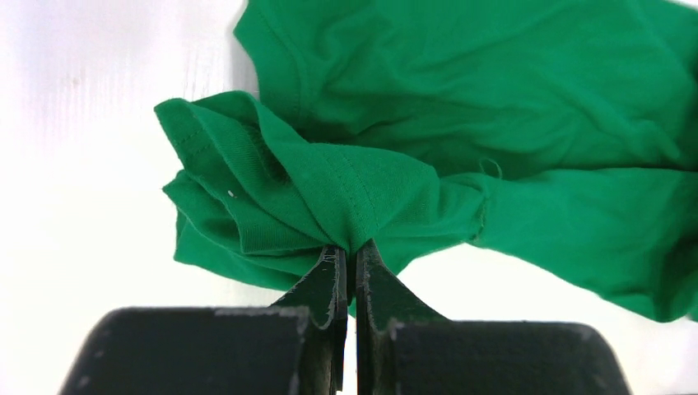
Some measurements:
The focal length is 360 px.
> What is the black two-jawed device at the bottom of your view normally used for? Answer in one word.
Gripping
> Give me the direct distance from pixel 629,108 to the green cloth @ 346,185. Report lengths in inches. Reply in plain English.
Close to 10.3 in.
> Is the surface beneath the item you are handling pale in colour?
Yes, the surface is white or very pale.
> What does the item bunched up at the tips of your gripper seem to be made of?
Soft woven or knit fabric
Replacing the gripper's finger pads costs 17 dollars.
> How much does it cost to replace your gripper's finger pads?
It costs 17 dollars to replace them.
